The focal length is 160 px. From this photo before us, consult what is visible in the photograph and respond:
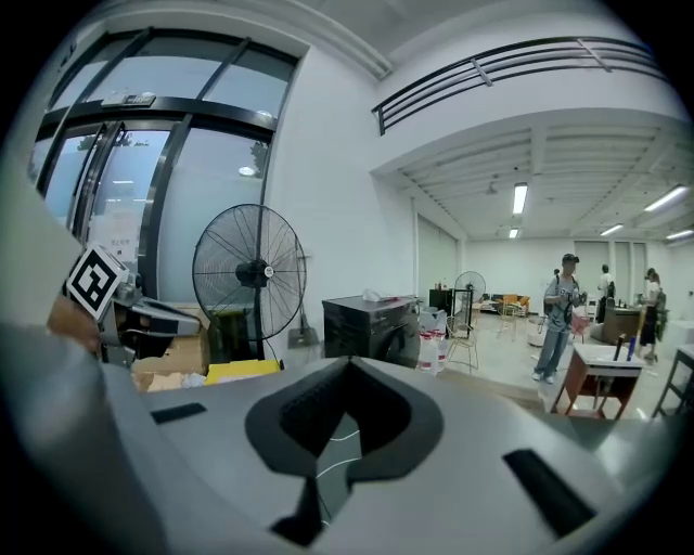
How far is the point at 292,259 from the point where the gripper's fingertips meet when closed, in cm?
126.8

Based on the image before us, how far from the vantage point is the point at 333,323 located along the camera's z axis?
3.706 ft

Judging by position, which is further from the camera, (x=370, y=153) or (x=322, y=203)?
(x=370, y=153)

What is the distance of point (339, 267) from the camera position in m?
1.683

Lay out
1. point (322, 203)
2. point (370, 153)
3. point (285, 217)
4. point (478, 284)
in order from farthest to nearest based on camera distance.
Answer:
point (478, 284) > point (370, 153) > point (322, 203) > point (285, 217)

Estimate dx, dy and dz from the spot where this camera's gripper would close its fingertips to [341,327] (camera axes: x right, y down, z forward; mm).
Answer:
(-51, 289, 955)

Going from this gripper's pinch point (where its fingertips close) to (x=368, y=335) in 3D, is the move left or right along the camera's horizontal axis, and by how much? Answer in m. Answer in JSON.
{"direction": "right", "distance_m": 0.109}

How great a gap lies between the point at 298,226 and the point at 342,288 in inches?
30.04

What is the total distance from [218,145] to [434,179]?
9.947ft

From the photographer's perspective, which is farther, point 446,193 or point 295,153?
point 446,193

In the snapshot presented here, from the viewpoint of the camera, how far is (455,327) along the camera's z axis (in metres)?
3.350

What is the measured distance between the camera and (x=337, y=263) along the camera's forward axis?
166.4 centimetres

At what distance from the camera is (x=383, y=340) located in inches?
36.73

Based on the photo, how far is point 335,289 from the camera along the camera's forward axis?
1.653 metres

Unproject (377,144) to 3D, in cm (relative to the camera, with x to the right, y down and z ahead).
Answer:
(36.7, -172.5, 178.4)

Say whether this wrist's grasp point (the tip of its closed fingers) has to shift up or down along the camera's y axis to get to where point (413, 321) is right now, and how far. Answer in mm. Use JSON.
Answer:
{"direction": "down", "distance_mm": 286}

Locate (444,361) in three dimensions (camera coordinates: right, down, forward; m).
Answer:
(1.217, 1.098, 1.808)

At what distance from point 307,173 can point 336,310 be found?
1.291 m

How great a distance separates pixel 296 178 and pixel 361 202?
2.751 ft

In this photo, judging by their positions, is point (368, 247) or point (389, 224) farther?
point (389, 224)

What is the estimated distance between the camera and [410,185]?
93.00 inches

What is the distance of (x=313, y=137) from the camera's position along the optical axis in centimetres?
140.0

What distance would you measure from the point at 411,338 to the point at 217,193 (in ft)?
6.770

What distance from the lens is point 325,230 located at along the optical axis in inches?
61.37

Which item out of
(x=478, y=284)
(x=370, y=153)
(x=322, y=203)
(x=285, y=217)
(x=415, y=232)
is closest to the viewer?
(x=285, y=217)

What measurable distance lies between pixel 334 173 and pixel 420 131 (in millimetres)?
1063

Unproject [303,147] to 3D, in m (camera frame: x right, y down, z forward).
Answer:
(-0.459, -1.269, 1.338)
